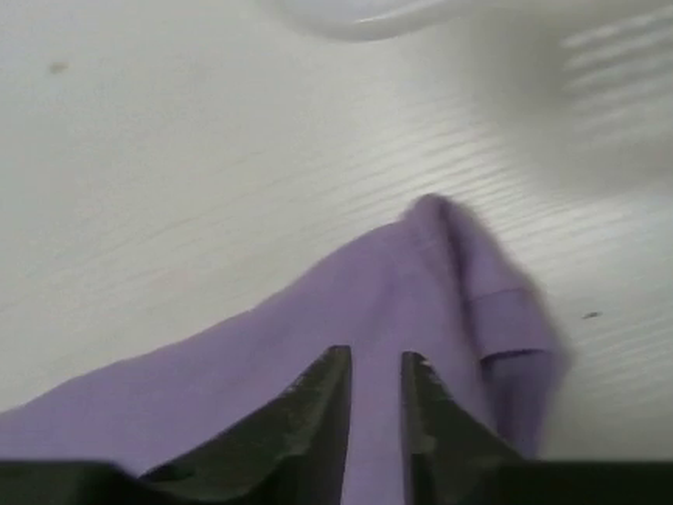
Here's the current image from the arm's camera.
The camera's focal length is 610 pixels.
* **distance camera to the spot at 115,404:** 292 mm
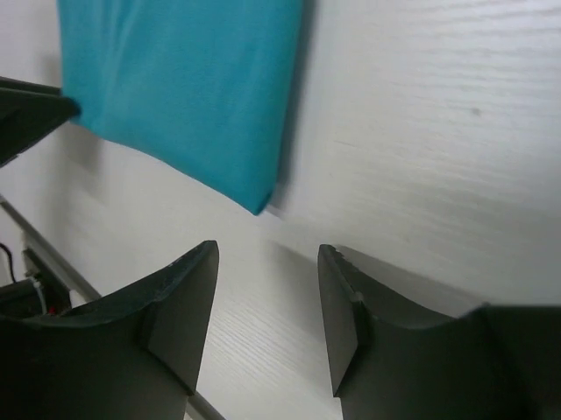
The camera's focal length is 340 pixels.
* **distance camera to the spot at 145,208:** 263 mm
